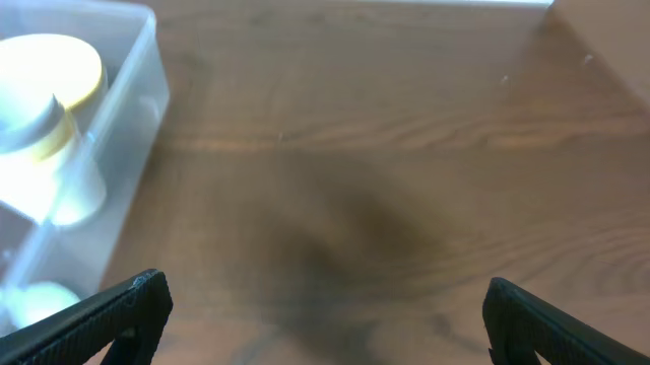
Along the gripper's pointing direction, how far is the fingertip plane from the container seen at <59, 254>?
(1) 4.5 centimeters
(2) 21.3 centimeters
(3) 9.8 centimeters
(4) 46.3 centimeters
(3) 9.8 centimeters
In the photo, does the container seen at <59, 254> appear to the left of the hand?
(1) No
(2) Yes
(2) Yes
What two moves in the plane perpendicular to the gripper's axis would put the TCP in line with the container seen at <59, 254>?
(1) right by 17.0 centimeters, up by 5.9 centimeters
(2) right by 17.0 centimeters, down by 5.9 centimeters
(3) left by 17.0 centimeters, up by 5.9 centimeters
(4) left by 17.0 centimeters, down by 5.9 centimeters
(4) left by 17.0 centimeters, down by 5.9 centimeters
